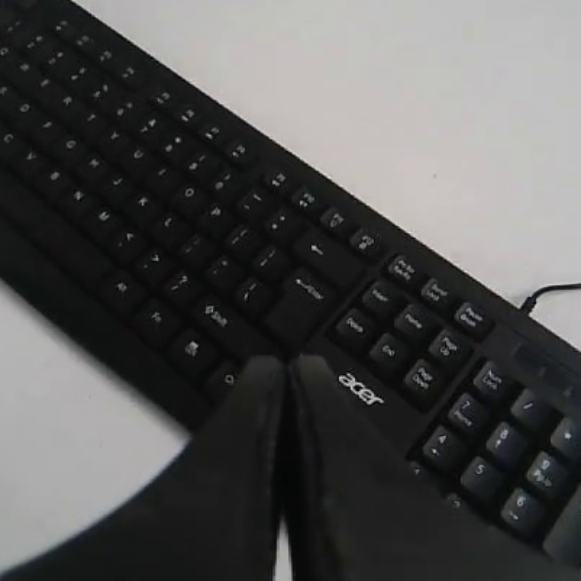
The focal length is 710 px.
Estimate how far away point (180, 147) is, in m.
0.381
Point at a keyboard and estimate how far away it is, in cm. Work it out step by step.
Position in the image: (184, 247)
Edges: (170, 414), (330, 181)
Span in pixels = sqrt((330 - 170)**2 + (414 - 181)**2) = 283 px
True span ~ 14.3 cm
Depth = focal length * true span / span in pixels = 710 * 14.3 / 283 = 35.9 cm
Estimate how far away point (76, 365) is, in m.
0.342
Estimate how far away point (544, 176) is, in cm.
40.4
